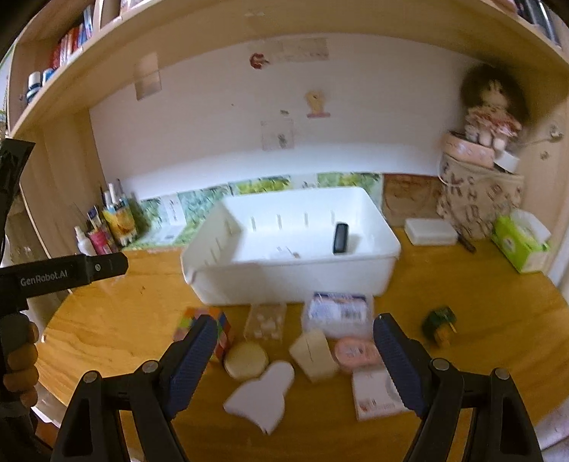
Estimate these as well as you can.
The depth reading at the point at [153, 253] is 517 mm.
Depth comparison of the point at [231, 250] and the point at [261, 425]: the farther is the point at [231, 250].
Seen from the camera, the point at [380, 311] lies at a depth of 296 mm.
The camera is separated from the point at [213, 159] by 529 mm.
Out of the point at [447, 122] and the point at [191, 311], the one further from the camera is the point at [447, 122].
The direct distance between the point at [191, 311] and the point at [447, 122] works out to 635 mm.
